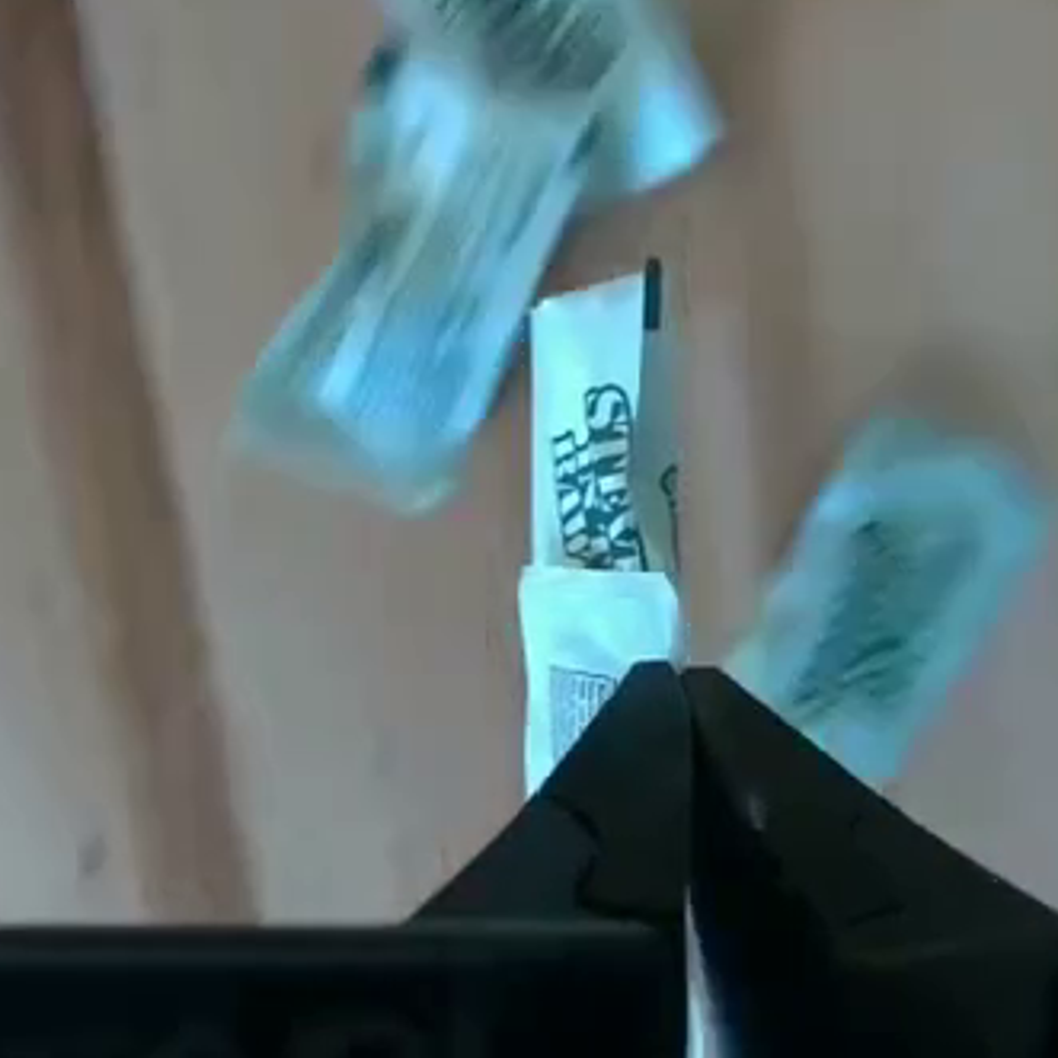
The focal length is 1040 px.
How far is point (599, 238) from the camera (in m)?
0.153
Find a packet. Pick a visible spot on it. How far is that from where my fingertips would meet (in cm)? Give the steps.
Where the fingertips would meet: pixel (692, 725), depth: about 11.0 cm
Packet: pixel (918, 538), depth: about 16.1 cm
Ahead = object depth - fingertip depth = 16.1 - 11.0 = 5.1 cm
Right of the fingertips: about 4.0 cm
Down from the fingertips: about -2.0 cm
Distance = sqrt(ahead^2 + right^2 + down^2) = sqrt(5.1^2 + 4.0^2 + (-2.0)^2) = 6.8 cm
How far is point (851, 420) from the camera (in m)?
0.159
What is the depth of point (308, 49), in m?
0.147
